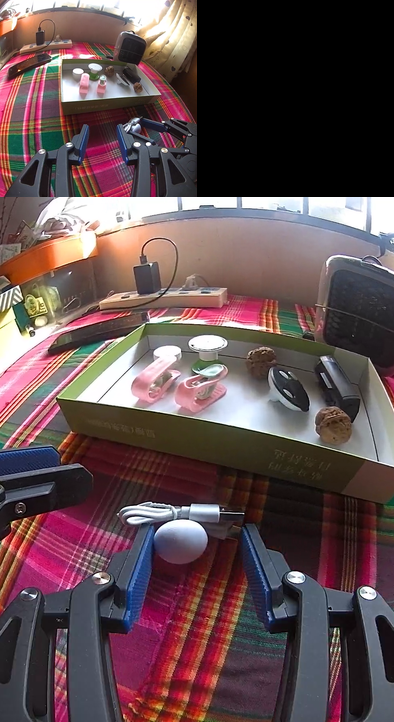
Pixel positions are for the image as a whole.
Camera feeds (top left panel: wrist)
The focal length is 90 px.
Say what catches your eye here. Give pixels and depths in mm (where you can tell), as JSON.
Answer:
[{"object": "curtain", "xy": [170, 38]}, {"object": "dark phone", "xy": [29, 63], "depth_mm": 222}, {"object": "shallow green box", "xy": [110, 104], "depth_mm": 168}, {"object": "egg", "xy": [137, 128], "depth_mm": 145}]

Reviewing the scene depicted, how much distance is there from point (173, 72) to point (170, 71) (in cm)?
3.3

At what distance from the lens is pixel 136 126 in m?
0.15

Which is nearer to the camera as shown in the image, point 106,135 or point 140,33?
point 106,135

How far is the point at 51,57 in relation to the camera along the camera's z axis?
0.854ft

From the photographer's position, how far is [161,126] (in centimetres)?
13.5

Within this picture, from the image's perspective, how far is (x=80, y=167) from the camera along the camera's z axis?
10.5 centimetres

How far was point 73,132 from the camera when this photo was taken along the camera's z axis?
140 mm

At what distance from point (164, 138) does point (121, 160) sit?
122mm

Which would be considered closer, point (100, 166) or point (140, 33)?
point (100, 166)

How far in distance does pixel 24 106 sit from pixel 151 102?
0.30m

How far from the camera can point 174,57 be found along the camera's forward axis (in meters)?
0.58

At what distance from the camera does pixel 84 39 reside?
477 millimetres

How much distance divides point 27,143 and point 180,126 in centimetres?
27.1

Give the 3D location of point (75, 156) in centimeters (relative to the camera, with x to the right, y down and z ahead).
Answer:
(-2.0, 4.8, 6.6)

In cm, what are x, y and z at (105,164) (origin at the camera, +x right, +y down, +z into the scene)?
(1.0, 10.0, 11.4)

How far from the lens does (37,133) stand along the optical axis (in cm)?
12.1

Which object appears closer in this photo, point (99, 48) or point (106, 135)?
point (106, 135)
